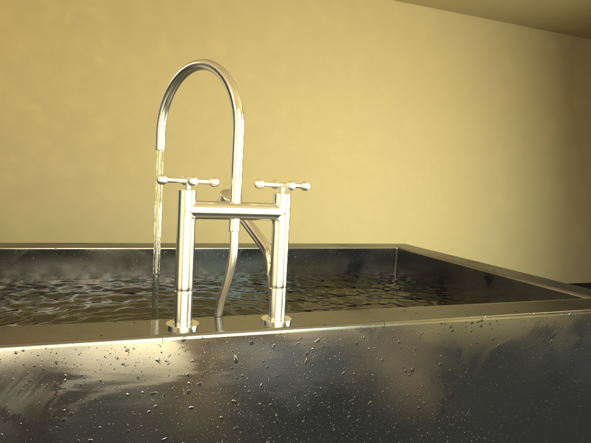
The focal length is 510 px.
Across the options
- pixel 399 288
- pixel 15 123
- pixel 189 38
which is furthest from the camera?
pixel 189 38

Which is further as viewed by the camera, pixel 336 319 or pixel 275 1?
pixel 275 1

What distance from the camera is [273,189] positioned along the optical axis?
4370 mm

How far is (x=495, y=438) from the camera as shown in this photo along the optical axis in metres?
1.04

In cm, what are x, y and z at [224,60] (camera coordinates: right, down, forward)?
(-58, -124, 414)

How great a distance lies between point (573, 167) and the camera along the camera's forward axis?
556 centimetres

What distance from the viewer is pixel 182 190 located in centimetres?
82

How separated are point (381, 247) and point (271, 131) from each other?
8.18ft

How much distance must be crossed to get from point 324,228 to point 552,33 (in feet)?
10.6

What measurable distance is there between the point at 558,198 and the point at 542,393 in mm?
5039

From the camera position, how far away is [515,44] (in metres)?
5.16

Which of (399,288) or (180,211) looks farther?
(399,288)

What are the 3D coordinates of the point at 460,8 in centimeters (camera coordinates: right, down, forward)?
(153, -191, 475)

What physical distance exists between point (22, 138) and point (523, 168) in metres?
4.64

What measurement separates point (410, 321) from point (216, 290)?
813mm

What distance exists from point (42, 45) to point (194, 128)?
1216 mm

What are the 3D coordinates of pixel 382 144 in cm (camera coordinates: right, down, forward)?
(80, -64, 471)

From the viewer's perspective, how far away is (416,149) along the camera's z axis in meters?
4.84

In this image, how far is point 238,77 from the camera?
419 centimetres

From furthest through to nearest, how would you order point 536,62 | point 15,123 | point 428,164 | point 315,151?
point 536,62
point 428,164
point 315,151
point 15,123

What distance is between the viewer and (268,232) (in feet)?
14.4

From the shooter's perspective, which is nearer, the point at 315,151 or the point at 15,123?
the point at 15,123

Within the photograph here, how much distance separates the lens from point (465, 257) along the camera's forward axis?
16.9ft
